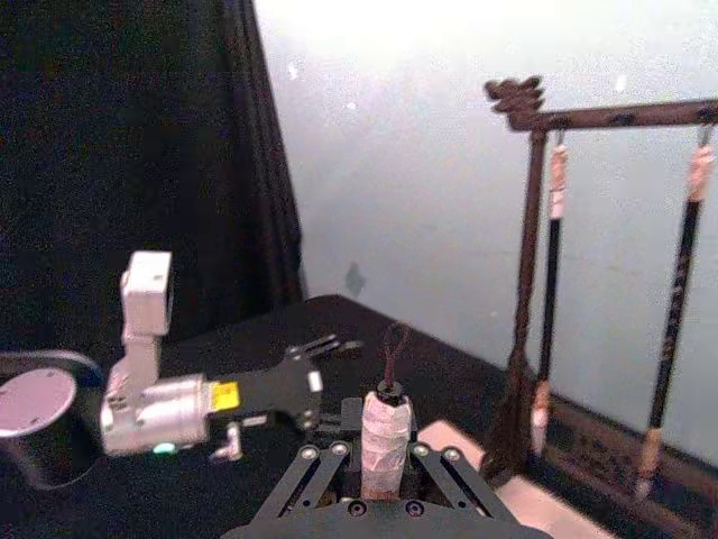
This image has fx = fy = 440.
> Tell me the distance from the camera to point (181, 295).
91 cm
> depth of point (535, 20)
45 cm
> Point (104, 427) and point (715, 429): which of them is farther from the lens?
point (715, 429)
> From this vantage point, how far off is point (475, 270)?
62 cm
> Find the real distance, not the image one, between point (596, 428) and point (104, 427).
38 cm
> Is the distance from the camera to point (596, 428) greater than the distance to point (672, 414)?
nope
